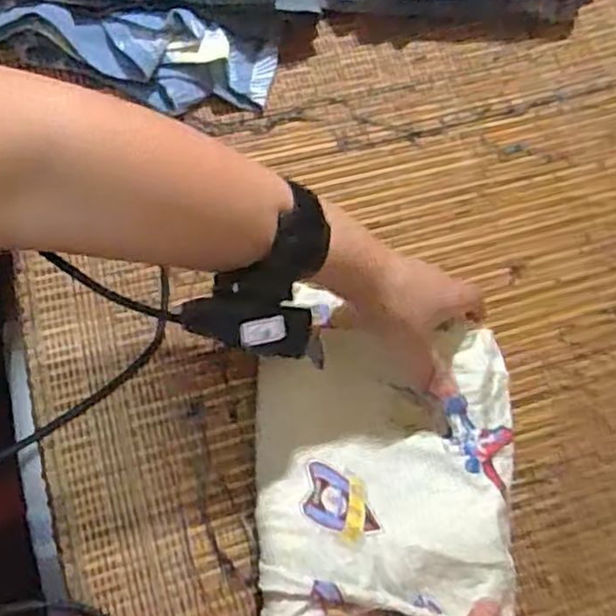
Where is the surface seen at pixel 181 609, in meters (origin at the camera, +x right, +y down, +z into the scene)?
(-0.079, 0.179, 0.446)

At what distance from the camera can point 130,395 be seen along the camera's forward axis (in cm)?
46.1

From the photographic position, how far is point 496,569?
475 mm

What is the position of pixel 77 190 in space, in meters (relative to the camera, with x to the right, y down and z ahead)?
(-0.100, -0.051, 0.288)

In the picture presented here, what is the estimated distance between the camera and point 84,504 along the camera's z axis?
0.44m

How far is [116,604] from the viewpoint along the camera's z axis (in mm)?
433

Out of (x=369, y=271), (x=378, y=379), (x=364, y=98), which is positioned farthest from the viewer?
(x=364, y=98)

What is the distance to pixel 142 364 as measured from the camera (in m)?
0.47

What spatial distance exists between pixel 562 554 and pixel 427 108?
33.6cm

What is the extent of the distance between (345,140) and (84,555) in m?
0.34

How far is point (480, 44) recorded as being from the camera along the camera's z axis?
1.922 ft

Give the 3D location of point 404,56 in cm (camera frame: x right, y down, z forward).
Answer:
(8.0, -21.1, 57.0)

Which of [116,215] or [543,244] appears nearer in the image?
[116,215]

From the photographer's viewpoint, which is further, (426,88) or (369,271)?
(426,88)

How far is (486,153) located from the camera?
57.1 centimetres

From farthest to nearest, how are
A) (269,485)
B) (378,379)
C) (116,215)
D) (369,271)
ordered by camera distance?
(378,379)
(269,485)
(369,271)
(116,215)

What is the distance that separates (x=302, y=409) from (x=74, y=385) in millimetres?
151

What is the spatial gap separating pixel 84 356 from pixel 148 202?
0.18 metres

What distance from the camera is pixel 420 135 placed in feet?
1.84

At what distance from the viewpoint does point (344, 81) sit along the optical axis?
0.56 m

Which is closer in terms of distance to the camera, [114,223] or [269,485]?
[114,223]

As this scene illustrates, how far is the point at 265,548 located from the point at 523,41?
0.45 m

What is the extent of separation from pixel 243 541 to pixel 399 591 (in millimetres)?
98
